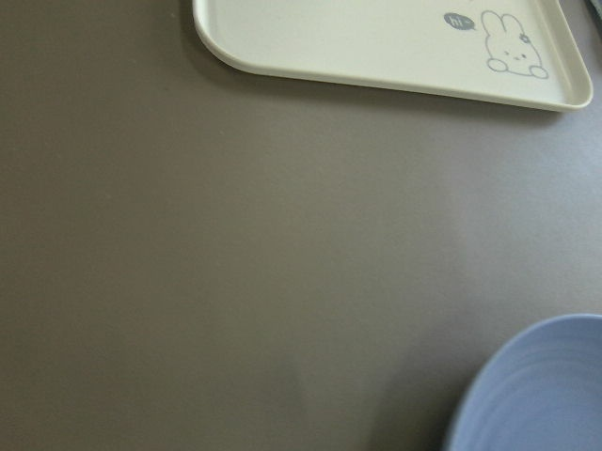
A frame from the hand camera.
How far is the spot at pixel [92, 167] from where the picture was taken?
8.4 inches.
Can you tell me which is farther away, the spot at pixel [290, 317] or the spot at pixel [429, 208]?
The spot at pixel [429, 208].
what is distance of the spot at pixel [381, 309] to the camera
9.2 inches.
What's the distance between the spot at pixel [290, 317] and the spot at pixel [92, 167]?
4.8 inches.
